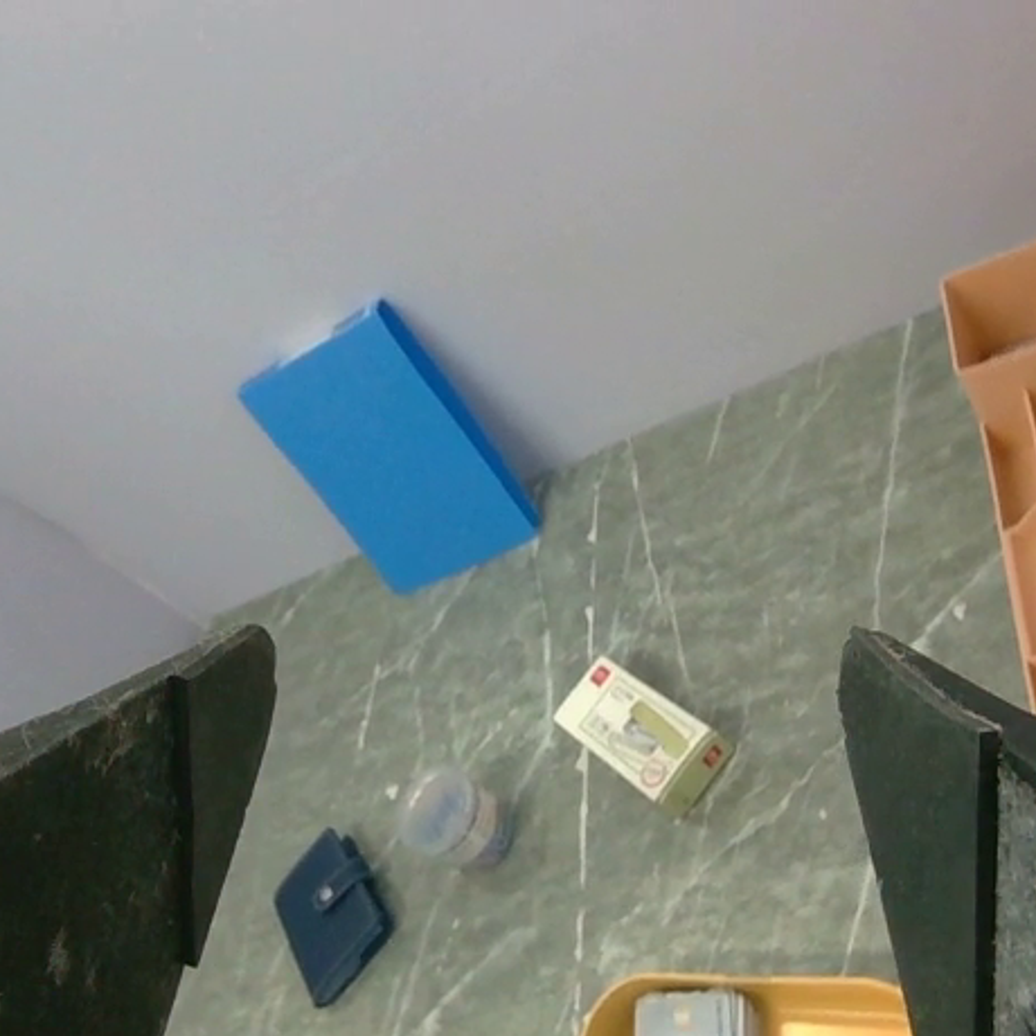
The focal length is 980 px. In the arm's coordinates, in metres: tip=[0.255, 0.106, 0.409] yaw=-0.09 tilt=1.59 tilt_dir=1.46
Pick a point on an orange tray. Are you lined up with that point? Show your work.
Orange tray: pixel (836, 1030)
Where the gripper would land if it went straight down: below the picture
Offset right in the picture ≈ -0.109 m
Offset up in the picture ≈ 0.049 m
Picture right, in the arm's axes = (cos(yaw), sin(yaw)) = (cos(-0.09), sin(-0.09)) = (0.996, -0.090)
Picture up, in the arm's axes = (-sin(yaw), cos(yaw)) = (0.090, 0.996)
Move = offset right * picture right + offset up * picture up = -0.109 * (0.996, -0.090) + 0.049 * (0.090, 0.996) = (-0.104, 0.059) m
New position = tip + move = (0.255, 0.106) + (-0.104, 0.059) = (0.151, 0.165) m
Length of the move = sqrt((-0.104)^2 + 0.059^2) = 0.120 m
Lined up (within 0.02 m)? 0.120 >= 0.02, so no
